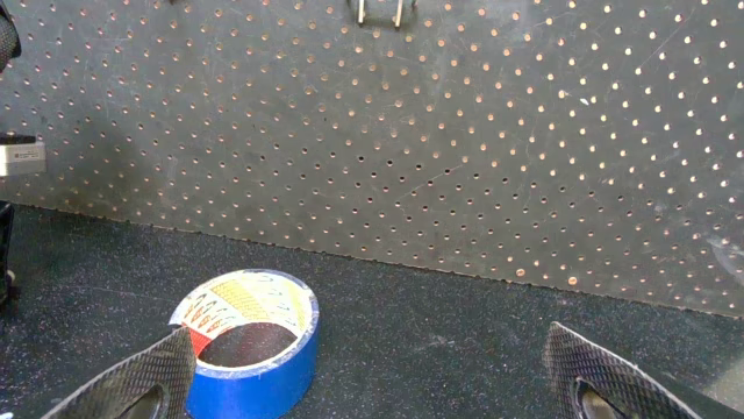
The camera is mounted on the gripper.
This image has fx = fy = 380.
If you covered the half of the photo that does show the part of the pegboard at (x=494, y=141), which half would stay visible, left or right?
Left.
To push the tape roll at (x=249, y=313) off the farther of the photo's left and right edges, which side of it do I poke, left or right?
Left.
